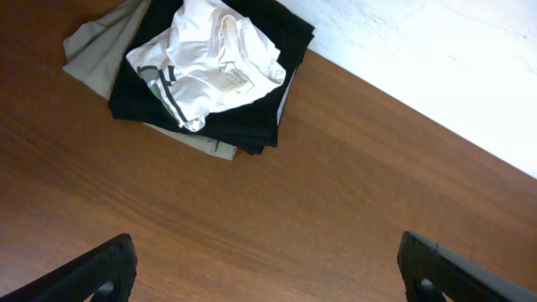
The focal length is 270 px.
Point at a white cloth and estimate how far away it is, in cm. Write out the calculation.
Pixel: (210, 70)
Edge pixels: (161, 99), (254, 25)
Size in the image = sqrt((254 - 161)^2 + (99 - 25)^2) = 119 px
Actual size: about 17.7 cm
Distance = focal length * actual size / size in the image = 270 * 17.7 / 119 = 40.2 cm
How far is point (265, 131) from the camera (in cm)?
42.3
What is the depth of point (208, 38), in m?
0.42
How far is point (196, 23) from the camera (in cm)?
41.4
